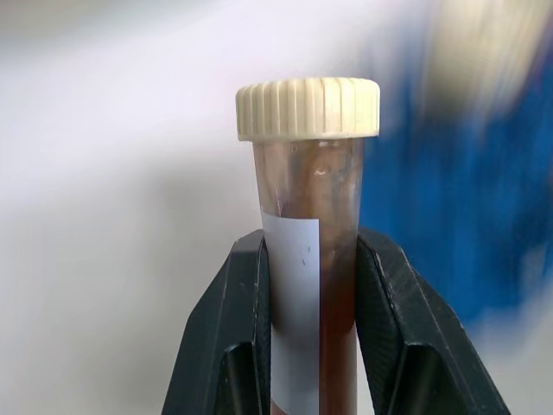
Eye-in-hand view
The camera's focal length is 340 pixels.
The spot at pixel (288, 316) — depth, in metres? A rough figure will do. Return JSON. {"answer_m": 0.08}
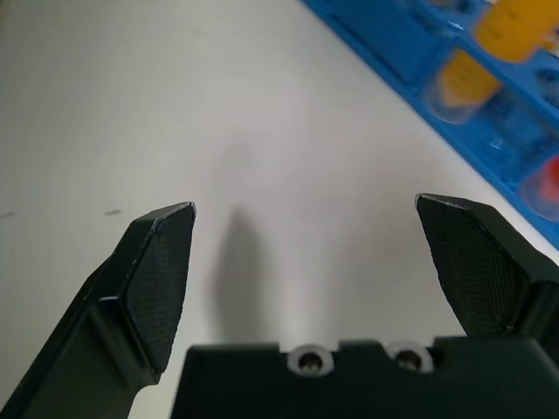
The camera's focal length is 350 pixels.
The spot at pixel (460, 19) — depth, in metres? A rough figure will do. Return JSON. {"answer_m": 0.16}
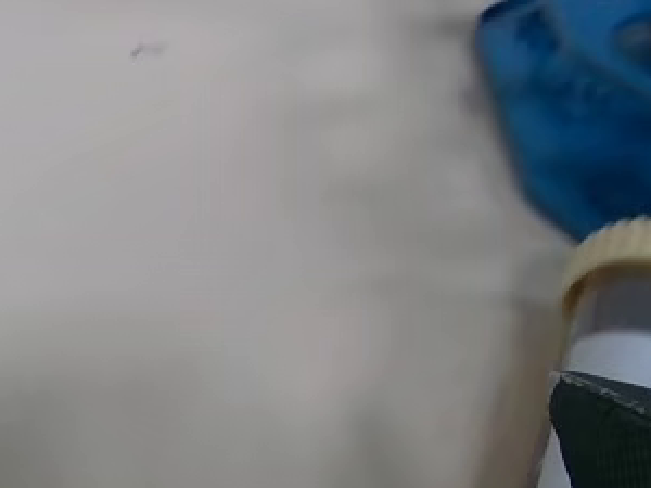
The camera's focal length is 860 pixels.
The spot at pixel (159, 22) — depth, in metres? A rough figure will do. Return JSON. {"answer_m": 0.28}
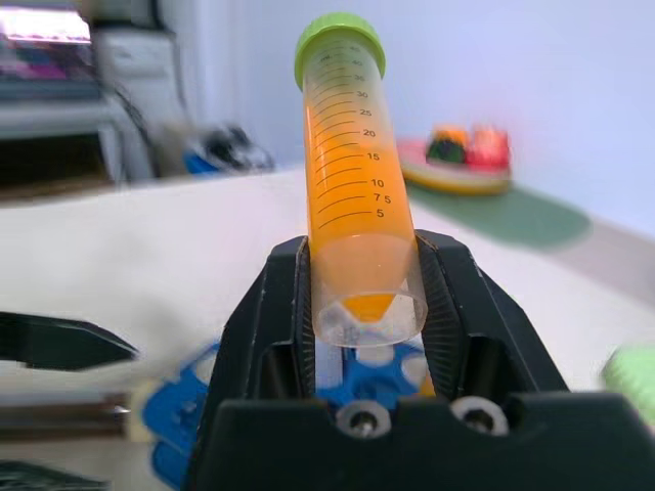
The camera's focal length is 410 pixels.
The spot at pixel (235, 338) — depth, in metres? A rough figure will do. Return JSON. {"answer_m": 0.07}
